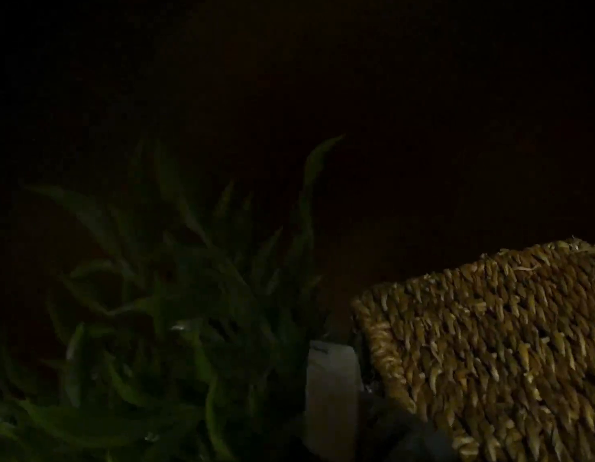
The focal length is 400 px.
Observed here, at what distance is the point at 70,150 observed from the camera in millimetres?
268

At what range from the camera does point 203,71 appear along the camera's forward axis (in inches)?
9.50

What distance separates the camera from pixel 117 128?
0.26 meters

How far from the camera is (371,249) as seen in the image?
30.2 centimetres

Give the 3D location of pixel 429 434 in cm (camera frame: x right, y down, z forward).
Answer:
(2.8, 4.5, 7.8)

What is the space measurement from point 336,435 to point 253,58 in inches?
8.49

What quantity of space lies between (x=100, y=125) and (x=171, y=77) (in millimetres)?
58

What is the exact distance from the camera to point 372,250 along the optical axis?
302 mm

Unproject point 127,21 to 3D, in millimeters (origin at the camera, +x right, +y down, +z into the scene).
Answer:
(-99, -121, 230)

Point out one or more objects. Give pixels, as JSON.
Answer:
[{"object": "basket", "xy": [560, 385]}]

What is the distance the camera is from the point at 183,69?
24.1 centimetres

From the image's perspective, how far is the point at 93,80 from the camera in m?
0.25

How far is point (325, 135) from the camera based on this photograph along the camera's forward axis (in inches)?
10.23
